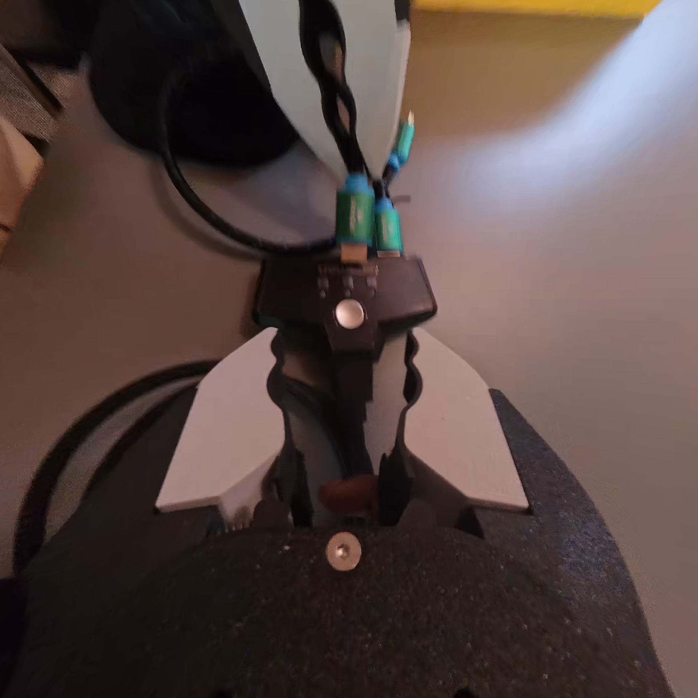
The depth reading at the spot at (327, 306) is 15.2 centimeters.
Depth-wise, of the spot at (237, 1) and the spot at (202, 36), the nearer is the spot at (237, 1).
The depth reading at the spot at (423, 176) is 20.0 centimeters.
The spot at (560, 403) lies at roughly 18.3 centimeters from the camera.
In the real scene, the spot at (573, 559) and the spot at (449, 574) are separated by 2.5 centimeters, point to point.
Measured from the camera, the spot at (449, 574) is 4.8 centimeters away.
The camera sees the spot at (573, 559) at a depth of 5.3 centimeters.
